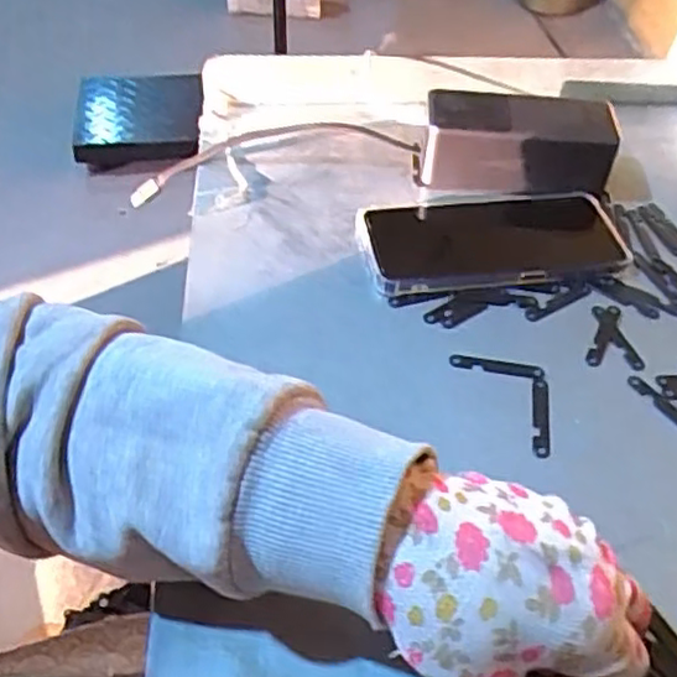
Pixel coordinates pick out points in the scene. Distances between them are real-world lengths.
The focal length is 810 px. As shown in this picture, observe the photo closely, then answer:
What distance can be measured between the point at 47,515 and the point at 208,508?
2.80 inches

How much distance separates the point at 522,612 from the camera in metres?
0.27

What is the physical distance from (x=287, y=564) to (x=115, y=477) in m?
0.07

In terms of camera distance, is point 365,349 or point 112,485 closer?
point 112,485

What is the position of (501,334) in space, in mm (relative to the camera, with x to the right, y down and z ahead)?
(95, -2, 470)

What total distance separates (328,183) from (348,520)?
0.33m

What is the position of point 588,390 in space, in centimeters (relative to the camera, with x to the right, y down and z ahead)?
(13.8, 2.9, 44.7)

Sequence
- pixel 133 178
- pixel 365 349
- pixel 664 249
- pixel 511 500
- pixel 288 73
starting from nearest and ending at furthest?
pixel 511 500, pixel 365 349, pixel 664 249, pixel 288 73, pixel 133 178

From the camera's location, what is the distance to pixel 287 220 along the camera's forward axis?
0.54 metres

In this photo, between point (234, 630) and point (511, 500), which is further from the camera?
point (234, 630)

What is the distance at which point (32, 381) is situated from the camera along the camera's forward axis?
0.31 m

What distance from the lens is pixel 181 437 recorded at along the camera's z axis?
297 mm

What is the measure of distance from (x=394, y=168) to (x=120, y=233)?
1342 mm

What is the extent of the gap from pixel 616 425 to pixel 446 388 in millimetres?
91

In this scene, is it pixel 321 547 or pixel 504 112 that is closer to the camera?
pixel 321 547

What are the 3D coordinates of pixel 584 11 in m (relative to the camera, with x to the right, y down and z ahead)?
(0.735, -0.974, 2.386)

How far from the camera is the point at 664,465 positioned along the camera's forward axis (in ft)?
1.35

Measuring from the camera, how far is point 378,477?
27.9 centimetres

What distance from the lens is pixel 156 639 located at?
34.3 cm

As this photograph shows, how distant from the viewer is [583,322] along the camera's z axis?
1.566 ft

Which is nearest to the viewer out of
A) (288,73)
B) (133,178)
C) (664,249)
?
(664,249)

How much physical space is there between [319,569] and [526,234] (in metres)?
0.36

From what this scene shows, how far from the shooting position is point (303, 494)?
0.926 feet
